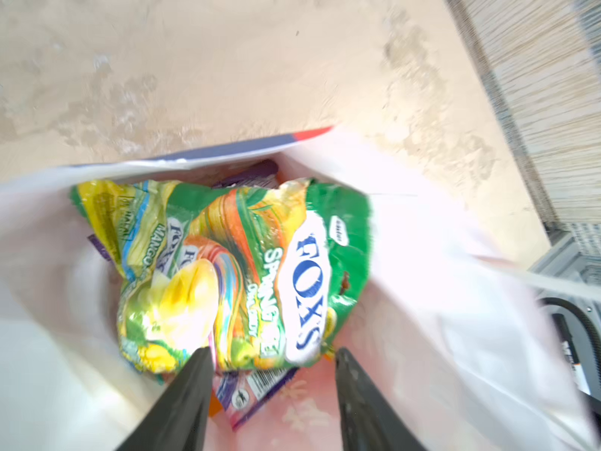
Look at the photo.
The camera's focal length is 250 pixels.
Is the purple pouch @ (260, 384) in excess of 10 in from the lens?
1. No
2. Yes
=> 1. No
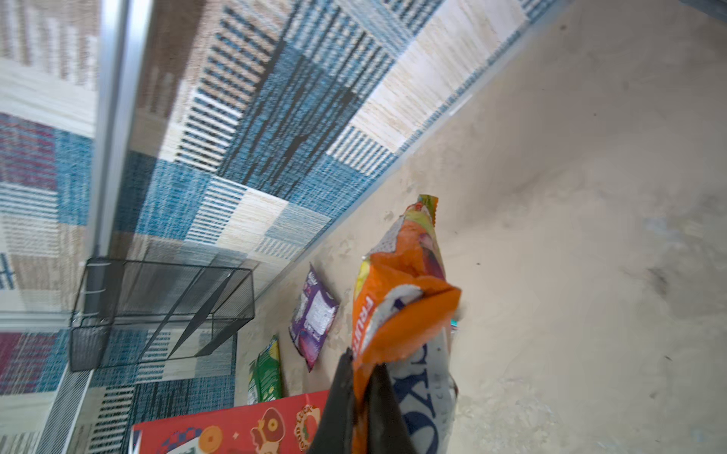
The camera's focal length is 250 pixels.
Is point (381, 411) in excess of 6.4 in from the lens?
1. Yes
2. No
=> 2. No
